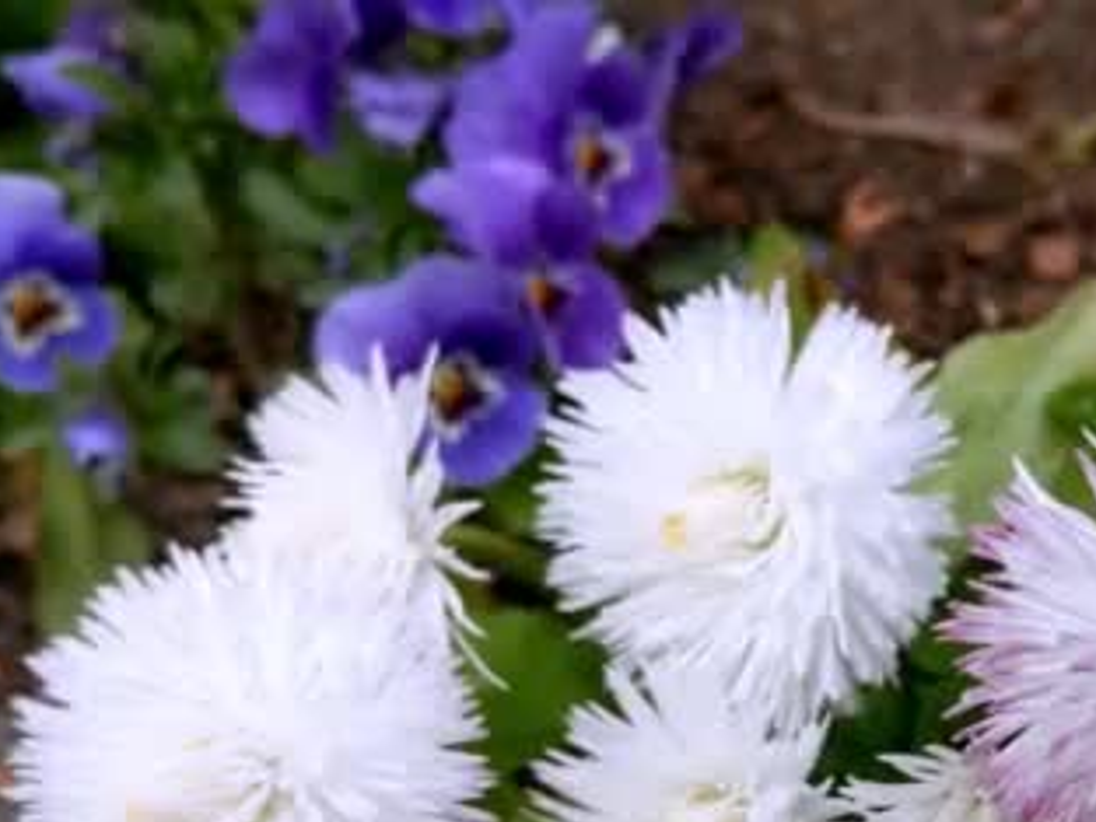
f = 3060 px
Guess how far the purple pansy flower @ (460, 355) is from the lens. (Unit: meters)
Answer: It's about 0.432m away.
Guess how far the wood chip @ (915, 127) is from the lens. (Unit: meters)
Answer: It's about 0.509m away.
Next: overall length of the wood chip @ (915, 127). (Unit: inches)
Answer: It comes to about 1.6in.
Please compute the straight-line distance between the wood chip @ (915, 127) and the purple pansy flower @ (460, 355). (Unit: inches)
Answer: Roughly 4.4in in a straight line.
